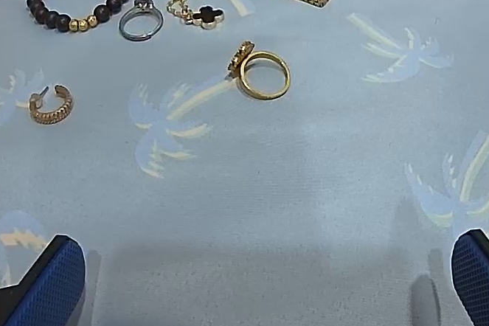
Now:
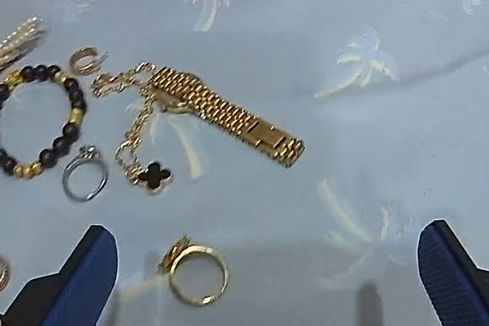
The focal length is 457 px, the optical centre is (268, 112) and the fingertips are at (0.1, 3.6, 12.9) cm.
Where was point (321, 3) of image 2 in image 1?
out of view
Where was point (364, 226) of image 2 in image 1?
[394, 40]
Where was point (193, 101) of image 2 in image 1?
out of view
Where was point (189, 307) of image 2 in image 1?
[260, 102]
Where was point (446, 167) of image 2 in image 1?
[448, 9]
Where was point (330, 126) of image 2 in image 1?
out of view
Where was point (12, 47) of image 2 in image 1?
out of view
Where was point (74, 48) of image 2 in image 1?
out of view
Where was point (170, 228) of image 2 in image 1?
[229, 49]
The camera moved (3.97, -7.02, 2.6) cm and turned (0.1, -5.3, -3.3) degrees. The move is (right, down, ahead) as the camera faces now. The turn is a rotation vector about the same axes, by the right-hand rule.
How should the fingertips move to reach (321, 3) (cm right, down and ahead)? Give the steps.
In image 1: out of view, so can't triangulate
Estimated depth ≈ 25.5 cm
Right of the camera ≈ 3.0 cm
Down from the camera ≈ -6.3 cm
From the fingertips = (right, down, depth) − fingertips = (3.0, -6.3, 25.5) − (0.1, 3.6, 12.9) = (2.9, -9.9, 12.6) cm
Between the fingers? no
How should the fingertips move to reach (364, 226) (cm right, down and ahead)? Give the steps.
In image 1: (394, 40)
Lens distortion: small
Corrected for the turn = (394, 40) rotated by (-0.1, 5.3, 3.3) degrees = (445, 47)
Disparity in y = 47 − 226 = -179 px
Pixels from centre = 47 − 112 = -65 px
Depth = (focal length × move down − pixels from centre × move ahead) ÷ disparity = (457 × (-7.02) − (-65) × 2.6) ÷ (-179) = (-3208.14 − (-169)) ÷ (-179) = -3039.14 ÷ (-179) = 17.0 cm
Right of the camera ≈ 3.7 cm
Down from the camera ≈ 4.4 cm
From the fingertips = (right, down, depth) − fingertips = (3.7, 4.4, 17.0) − (0.1, 3.6, 12.9) = (3.6, 0.8, 4.1) cm
Between the fingers? no
